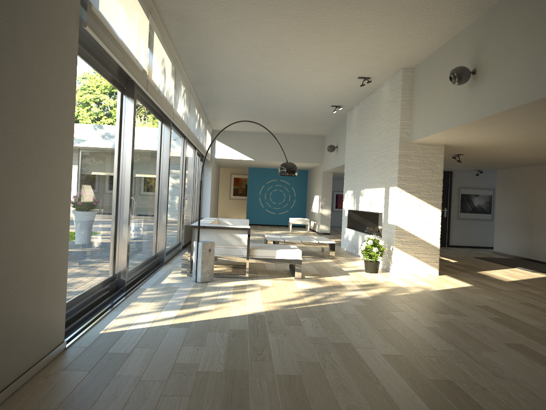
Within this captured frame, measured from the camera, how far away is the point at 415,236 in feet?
23.0

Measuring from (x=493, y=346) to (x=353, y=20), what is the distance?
3.63 meters

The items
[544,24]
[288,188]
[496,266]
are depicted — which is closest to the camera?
[544,24]

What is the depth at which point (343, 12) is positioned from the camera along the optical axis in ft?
16.6

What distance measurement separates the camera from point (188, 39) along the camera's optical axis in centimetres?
616

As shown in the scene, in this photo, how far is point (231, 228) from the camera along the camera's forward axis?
5.99 meters

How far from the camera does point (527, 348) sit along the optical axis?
350 cm

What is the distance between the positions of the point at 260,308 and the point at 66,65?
8.66 feet

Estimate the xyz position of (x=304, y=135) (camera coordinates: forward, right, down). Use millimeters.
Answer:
(14665, 967, -1969)

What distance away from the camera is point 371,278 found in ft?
21.3

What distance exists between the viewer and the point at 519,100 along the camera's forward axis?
4213mm

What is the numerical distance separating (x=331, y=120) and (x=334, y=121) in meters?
0.16

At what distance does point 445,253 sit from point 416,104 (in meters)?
4.77

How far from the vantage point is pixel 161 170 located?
6.82m

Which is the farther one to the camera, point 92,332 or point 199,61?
point 199,61

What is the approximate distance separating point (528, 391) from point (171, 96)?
552cm

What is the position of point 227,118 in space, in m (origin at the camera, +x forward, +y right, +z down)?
(12.16, -1.16, -2.07)

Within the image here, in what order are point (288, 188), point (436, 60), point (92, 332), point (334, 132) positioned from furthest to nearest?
1. point (288, 188)
2. point (334, 132)
3. point (436, 60)
4. point (92, 332)

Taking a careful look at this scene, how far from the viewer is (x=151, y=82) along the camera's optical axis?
5203mm

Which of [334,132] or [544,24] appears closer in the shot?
[544,24]

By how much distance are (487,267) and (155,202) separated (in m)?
5.76

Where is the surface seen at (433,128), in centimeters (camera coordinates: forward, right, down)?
(614, 208, -91)

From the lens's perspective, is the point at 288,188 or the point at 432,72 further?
the point at 288,188
